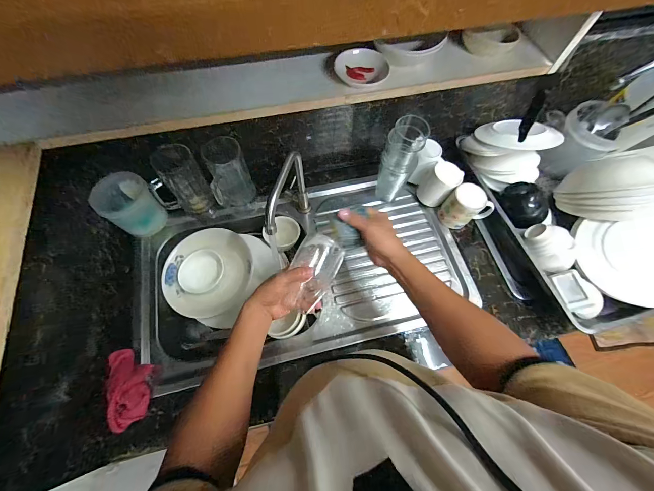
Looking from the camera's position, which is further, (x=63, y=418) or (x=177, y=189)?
(x=177, y=189)

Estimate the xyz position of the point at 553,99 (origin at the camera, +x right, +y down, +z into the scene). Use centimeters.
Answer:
(57.7, -37.2, 71.4)

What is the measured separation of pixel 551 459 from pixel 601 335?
1.831m

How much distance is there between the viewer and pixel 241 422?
0.388 m

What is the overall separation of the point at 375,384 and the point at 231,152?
0.552m

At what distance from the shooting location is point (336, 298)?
0.675m

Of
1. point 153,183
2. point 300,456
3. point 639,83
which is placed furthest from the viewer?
point 639,83

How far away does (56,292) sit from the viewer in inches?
19.13

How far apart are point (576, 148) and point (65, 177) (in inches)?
48.68

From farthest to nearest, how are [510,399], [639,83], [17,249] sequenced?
[639,83] > [17,249] > [510,399]

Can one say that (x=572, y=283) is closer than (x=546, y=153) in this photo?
Yes

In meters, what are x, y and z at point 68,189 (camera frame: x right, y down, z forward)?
(-0.523, -0.114, 0.567)

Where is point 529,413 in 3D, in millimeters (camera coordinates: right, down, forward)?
(179, 148, 247)

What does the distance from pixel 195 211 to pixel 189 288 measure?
0.637ft

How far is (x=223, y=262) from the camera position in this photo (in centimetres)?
70.5

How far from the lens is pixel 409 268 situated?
49.0 cm

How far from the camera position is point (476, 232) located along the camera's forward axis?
0.746 meters

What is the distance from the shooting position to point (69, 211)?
1.840 ft

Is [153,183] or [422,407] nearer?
[422,407]

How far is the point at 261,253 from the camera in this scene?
2.475ft

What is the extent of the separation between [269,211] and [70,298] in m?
0.402

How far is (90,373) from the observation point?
51.0cm

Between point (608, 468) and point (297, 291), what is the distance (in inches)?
17.63
